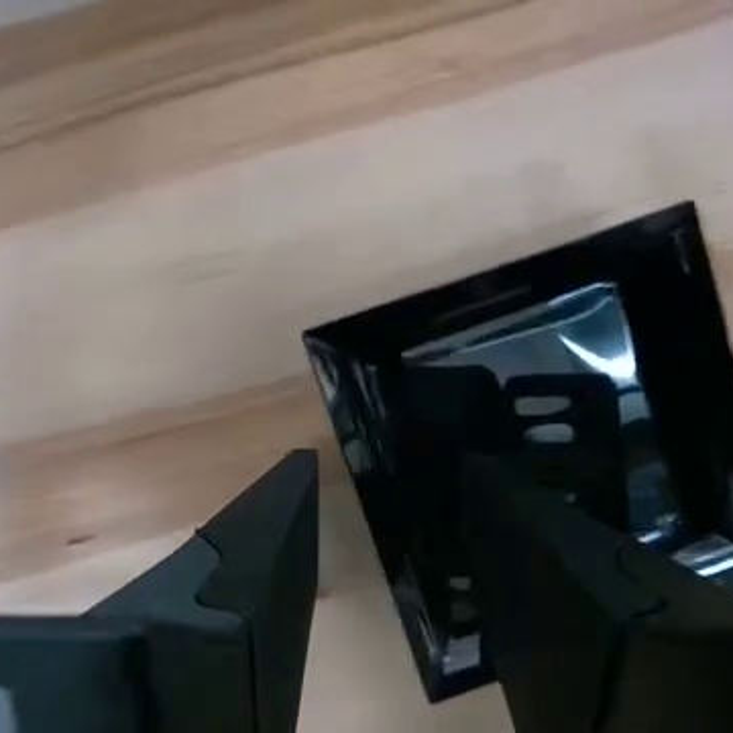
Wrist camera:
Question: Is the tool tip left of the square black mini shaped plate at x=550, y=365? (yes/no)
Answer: yes

